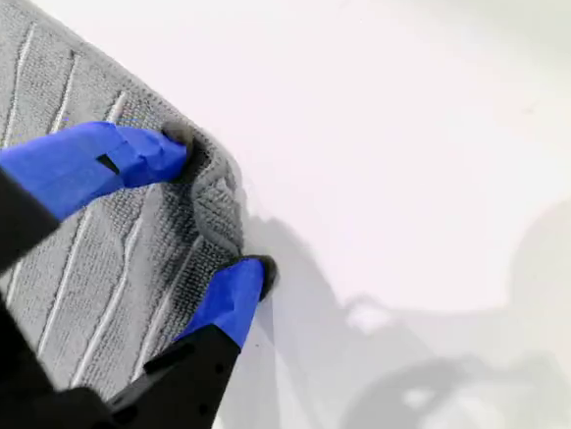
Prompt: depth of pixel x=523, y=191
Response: 10.9 centimetres

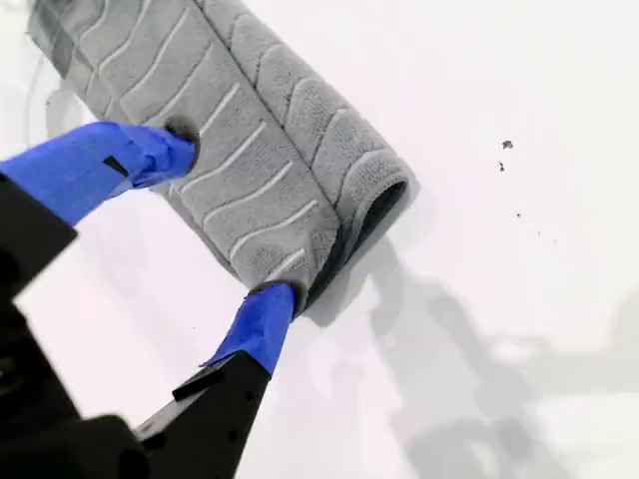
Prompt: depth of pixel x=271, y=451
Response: 26.3 centimetres

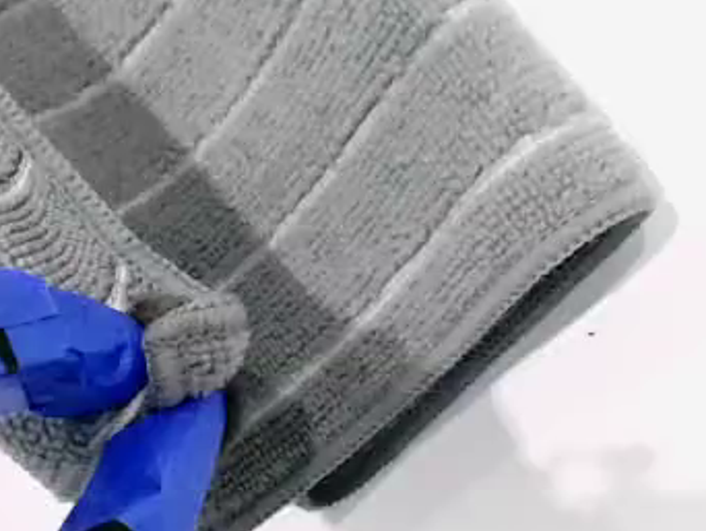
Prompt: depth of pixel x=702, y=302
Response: 16.4 centimetres

